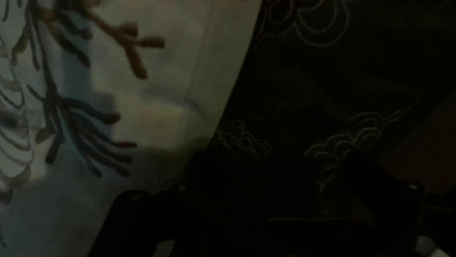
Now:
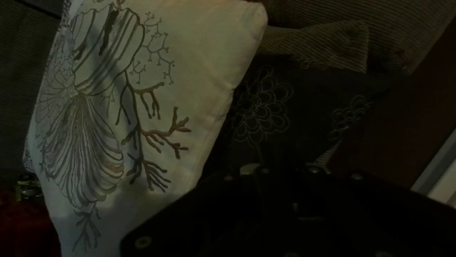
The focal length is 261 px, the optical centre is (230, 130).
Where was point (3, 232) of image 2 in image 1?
out of view
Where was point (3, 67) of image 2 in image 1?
out of view
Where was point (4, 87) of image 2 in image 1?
out of view
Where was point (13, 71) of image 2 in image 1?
out of view
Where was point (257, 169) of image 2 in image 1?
on the gripper
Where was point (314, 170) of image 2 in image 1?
on the gripper
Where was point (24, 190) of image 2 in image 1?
out of view
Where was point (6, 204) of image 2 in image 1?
out of view
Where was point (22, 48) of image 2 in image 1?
out of view
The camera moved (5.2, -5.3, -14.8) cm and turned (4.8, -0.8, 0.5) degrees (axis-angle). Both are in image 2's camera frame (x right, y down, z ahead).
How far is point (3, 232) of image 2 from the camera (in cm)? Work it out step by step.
In image 1: out of view, so can't triangulate
Estimated depth ≈ 68.9 cm
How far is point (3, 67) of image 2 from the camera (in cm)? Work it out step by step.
In image 1: out of view, so can't triangulate
Estimated depth ≈ 61.6 cm
